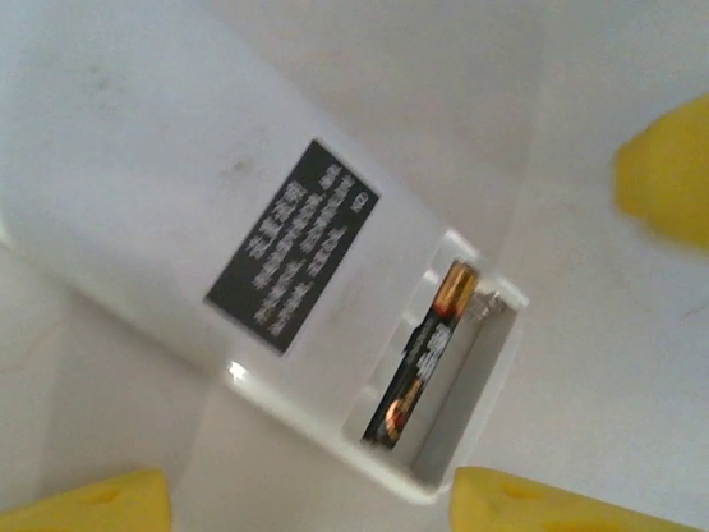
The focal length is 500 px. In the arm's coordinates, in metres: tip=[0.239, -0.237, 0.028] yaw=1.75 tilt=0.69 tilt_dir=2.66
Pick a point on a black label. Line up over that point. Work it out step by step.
Black label: pixel (291, 243)
Spot straight below the gripper: (279, 476)
Gap right in the image ≈ -0.005 m (as if seen from straight overhead; perspective puts the point's pixel right of the landing spot)
Gap up in the image ≈ 0.046 m
Image right, in the arm's axes = (cos(yaw), sin(yaw)) = (cos(1.75), sin(1.75)) = (-0.178, 0.984)
Image up, in the arm's axes = (-sin(yaw), cos(yaw)) = (-0.984, -0.178)
Move = gap right × image right + gap up × image up = -0.005 × (-0.178, 0.984) + 0.046 × (-0.984, -0.178) = (-0.044, -0.013) m
New position = tip + move = (0.239, -0.237) + (-0.044, -0.013) = (0.195, -0.250) m
Distance to move = √((-0.044)² + (-0.013)²) = 0.046 m
Lined up before the move (within 0.02 m)? 0.046 ≥ 0.02, so no
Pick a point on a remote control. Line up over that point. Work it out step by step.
Remote control: pixel (134, 166)
Spot straight below the gripper: (279, 476)
Gap right in the image ≈ -0.033 m
Gap up in the image ≈ 0.056 m
Image right, in the arm's axes = (cos(yaw), sin(yaw)) = (cos(1.75), sin(1.75)) = (-0.178, 0.984)
Image up, in the arm's axes = (-sin(yaw), cos(yaw)) = (-0.984, -0.178)
Move = gap right × image right + gap up × image up = -0.033 × (-0.178, 0.984) + 0.056 × (-0.984, -0.178) = (-0.049, -0.042) m
New position = tip + move = (0.239, -0.237) + (-0.049, -0.042) = (0.190, -0.279) m
Distance to move = √((-0.049)² + (-0.042)²) = 0.065 m
Lined up before the move (within 0.02 m)? 0.065 ≥ 0.02, so no
